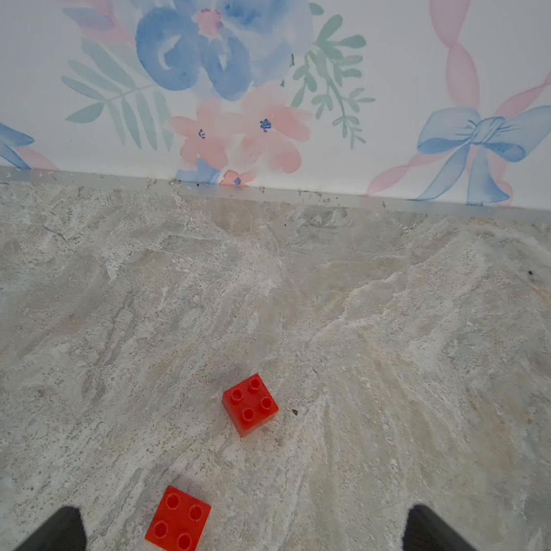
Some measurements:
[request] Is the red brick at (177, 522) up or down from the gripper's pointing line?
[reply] down
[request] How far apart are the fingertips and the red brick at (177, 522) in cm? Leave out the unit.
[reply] 15.7
